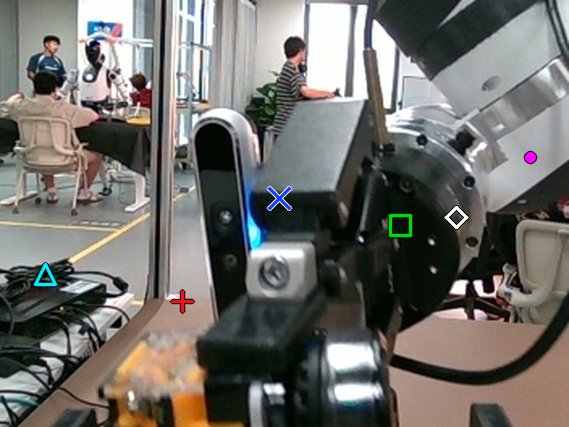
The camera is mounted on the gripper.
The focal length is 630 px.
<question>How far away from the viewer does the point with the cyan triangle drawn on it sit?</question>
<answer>55.1 inches</answer>
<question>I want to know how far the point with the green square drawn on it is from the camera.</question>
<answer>12.6 inches</answer>
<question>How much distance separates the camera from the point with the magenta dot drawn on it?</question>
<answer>13.6 inches</answer>
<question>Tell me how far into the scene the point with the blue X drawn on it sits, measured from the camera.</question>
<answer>8.6 inches</answer>
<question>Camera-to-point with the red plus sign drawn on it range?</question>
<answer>58.1 inches</answer>
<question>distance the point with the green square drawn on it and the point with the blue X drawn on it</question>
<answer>4.6 inches</answer>
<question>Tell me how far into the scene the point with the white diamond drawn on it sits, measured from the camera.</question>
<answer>12.4 inches</answer>
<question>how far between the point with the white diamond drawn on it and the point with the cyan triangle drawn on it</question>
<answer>49.1 inches</answer>
